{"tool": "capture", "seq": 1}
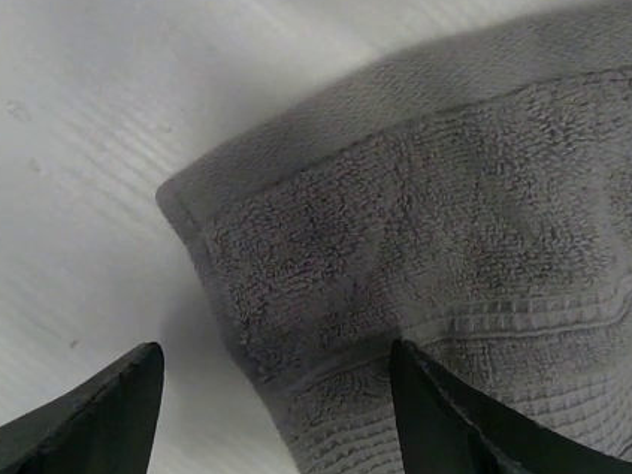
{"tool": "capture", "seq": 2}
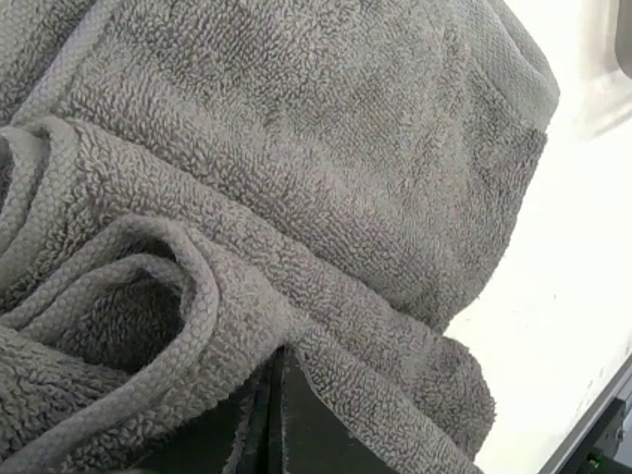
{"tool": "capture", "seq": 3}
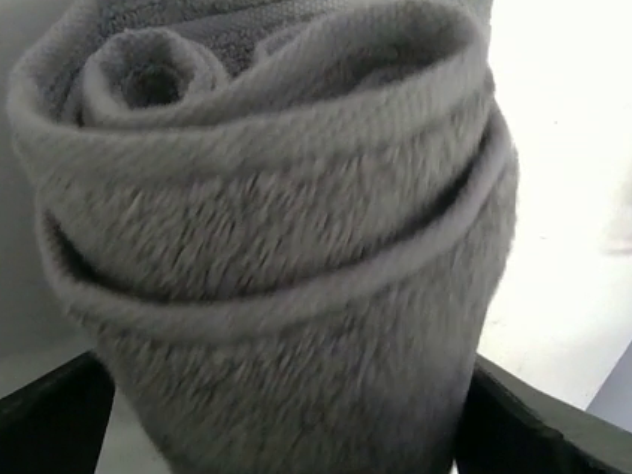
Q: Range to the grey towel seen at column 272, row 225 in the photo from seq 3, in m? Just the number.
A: 0.080
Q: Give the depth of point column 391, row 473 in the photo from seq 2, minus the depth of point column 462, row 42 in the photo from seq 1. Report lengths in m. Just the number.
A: -0.055
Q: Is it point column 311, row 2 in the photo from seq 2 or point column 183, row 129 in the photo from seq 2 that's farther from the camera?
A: point column 311, row 2 in the photo from seq 2
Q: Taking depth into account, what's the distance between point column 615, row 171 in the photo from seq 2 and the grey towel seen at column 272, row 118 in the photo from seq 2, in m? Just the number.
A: 0.350
